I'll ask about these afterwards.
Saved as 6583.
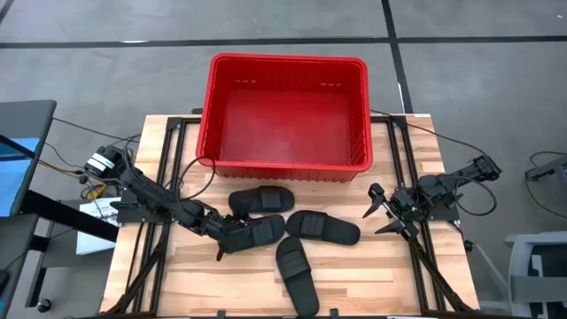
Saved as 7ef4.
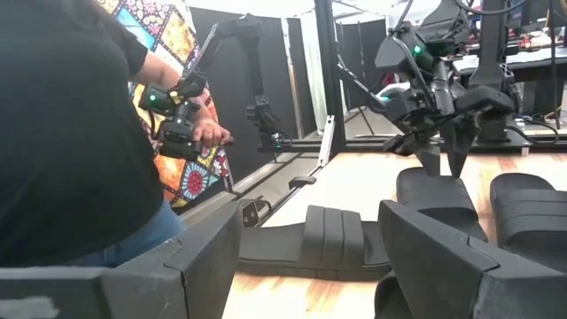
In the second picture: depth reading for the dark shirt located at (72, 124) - 423 millimeters
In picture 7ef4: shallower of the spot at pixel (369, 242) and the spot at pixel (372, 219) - The spot at pixel (369, 242)
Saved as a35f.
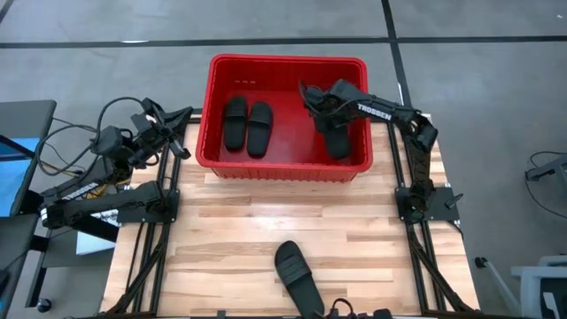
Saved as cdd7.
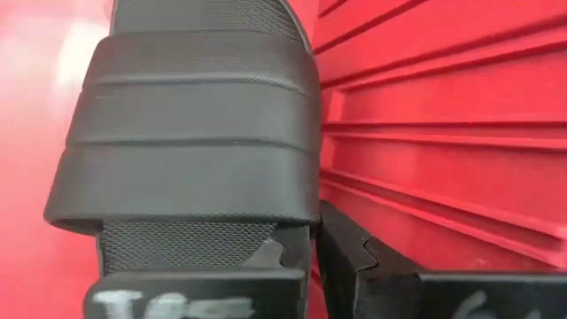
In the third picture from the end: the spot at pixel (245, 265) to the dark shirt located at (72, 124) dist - 329 millimeters
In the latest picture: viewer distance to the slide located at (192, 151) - 88 millimeters
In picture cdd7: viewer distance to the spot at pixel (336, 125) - 192 millimeters
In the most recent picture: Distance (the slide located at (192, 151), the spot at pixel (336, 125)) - 123 millimeters
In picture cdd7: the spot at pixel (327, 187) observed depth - 191 millimeters
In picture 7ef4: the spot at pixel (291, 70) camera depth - 3431 millimeters
